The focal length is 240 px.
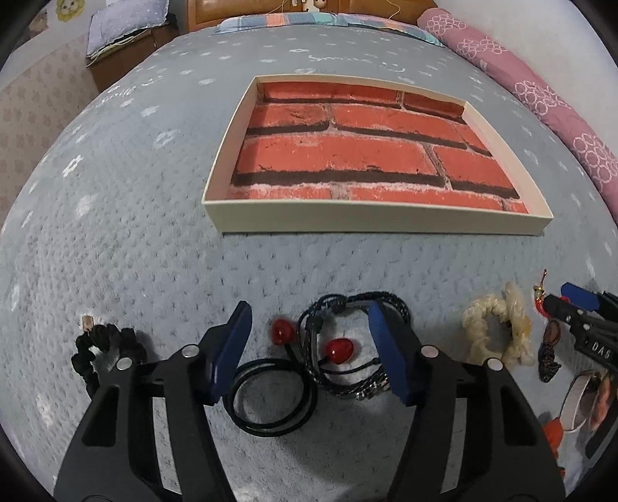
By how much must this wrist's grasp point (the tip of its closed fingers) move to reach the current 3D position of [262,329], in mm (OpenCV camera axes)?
(-28, 15, 6)

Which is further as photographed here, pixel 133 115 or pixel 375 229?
pixel 133 115

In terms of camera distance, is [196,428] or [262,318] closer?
[196,428]

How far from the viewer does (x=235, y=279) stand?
15.2 cm

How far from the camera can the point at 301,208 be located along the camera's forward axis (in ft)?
0.48

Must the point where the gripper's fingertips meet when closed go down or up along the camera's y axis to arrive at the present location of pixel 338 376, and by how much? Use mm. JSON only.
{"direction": "down", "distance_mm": 41}

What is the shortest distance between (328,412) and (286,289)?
0.269 ft

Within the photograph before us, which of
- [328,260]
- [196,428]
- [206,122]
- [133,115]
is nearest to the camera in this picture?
[196,428]

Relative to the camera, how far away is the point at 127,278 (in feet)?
0.47

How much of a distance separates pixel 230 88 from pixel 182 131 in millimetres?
141

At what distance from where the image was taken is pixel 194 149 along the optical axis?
8.76 inches

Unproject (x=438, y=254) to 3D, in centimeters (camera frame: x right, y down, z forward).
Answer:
(10.0, 0.7, 16.5)

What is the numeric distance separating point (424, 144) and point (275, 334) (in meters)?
0.25

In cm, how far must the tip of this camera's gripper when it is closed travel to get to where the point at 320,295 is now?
2.0

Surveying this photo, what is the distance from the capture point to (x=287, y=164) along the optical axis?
20.7 centimetres

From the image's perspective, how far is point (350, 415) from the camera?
11.1cm

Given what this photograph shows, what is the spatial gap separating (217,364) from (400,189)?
191mm

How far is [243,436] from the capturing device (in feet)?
0.33

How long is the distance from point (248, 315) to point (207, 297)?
5.3cm

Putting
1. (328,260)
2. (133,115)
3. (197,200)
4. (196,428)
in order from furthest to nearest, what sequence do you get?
1. (133,115)
2. (197,200)
3. (328,260)
4. (196,428)

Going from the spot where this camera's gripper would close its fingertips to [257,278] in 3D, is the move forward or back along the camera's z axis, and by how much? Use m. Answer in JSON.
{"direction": "forward", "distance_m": 0.023}

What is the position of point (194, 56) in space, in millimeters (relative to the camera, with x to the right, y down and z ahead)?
(-358, -593, 506)

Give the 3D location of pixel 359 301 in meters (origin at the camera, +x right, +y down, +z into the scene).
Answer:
(0.030, 0.033, 0.138)

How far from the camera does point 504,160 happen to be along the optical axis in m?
0.22

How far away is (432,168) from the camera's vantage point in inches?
8.42

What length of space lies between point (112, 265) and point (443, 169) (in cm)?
32.8

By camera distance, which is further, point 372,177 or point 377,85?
point 377,85
